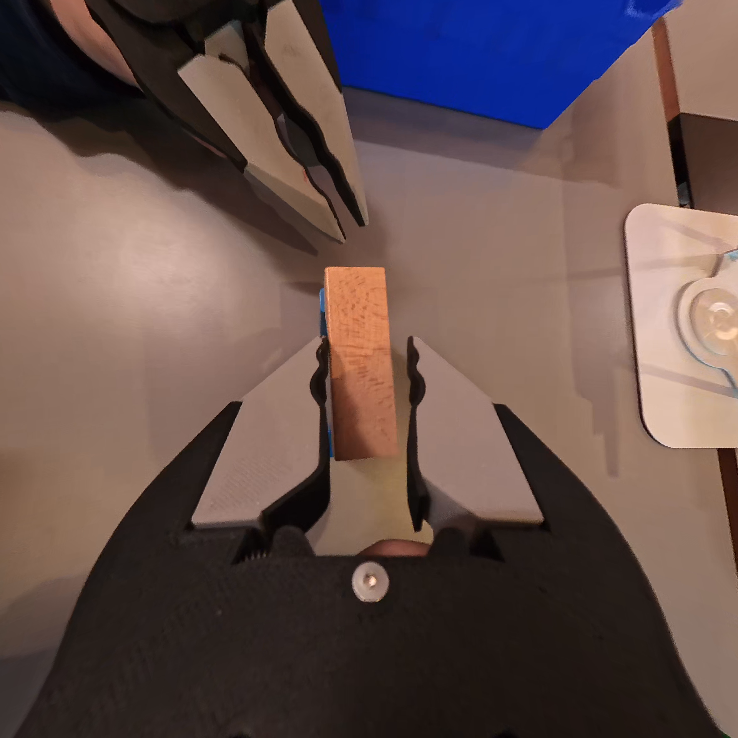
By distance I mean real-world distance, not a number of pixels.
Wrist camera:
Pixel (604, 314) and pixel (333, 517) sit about 28.7 centimetres from each other.
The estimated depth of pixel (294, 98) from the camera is 15.4 centimetres.
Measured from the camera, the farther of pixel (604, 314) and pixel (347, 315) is pixel (604, 314).
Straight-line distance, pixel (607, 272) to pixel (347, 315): 27.4 centimetres.
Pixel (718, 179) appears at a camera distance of 31.9 centimetres.
